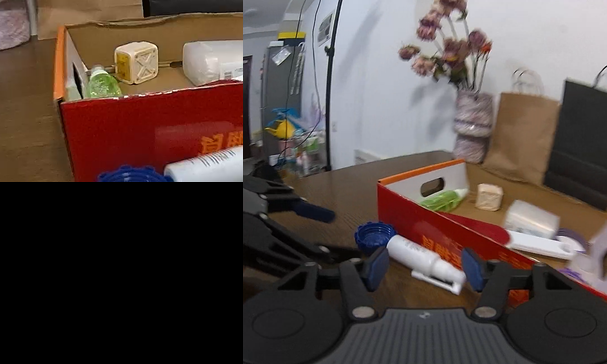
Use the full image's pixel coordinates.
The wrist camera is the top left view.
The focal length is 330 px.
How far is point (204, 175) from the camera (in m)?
0.196
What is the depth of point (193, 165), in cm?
20.2
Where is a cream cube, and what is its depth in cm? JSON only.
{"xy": [136, 61], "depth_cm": 36.7}
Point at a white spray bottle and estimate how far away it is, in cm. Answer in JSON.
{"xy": [220, 171], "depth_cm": 19.9}
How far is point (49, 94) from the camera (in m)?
0.384
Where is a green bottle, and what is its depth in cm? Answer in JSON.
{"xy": [102, 83], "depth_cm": 32.3}
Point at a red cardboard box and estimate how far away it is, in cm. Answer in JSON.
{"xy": [216, 125], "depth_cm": 21.3}
